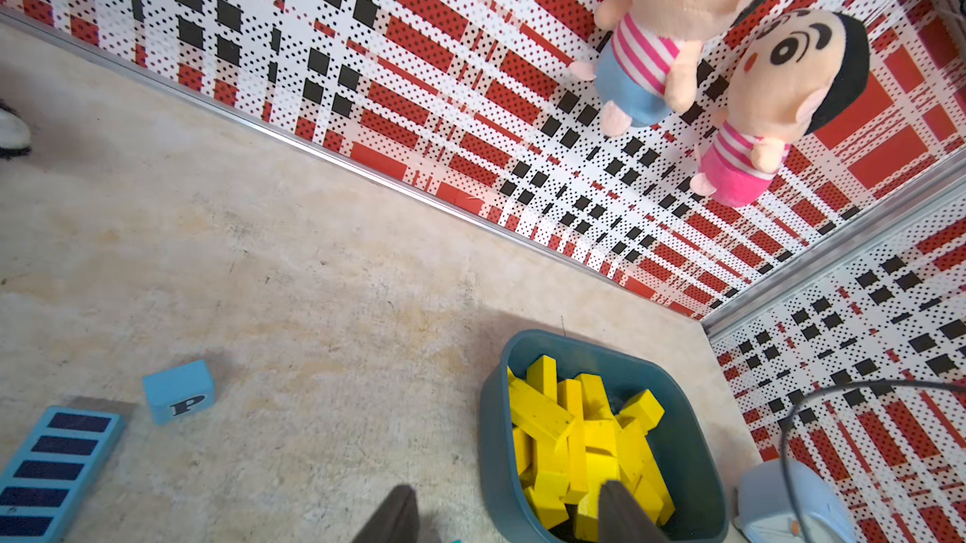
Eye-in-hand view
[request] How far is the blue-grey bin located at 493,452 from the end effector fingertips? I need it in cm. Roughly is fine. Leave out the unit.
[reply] 19
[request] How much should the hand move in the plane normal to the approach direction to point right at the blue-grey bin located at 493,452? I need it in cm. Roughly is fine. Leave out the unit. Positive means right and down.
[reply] [-1, 14]
